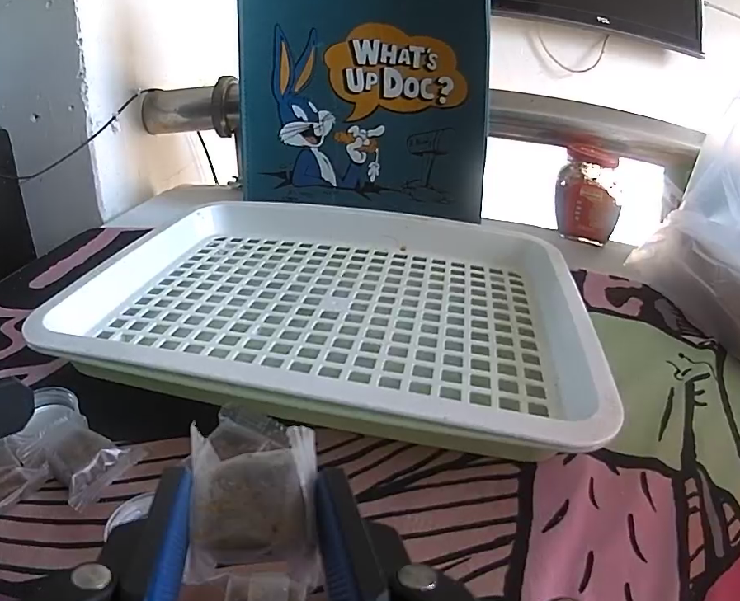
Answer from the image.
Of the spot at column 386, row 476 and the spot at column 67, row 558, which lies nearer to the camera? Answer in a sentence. That's the spot at column 67, row 558.
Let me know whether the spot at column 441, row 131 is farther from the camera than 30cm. Yep.
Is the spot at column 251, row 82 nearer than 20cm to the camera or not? Nope.
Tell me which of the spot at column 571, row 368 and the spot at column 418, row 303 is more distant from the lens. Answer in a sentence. The farther one is the spot at column 418, row 303.
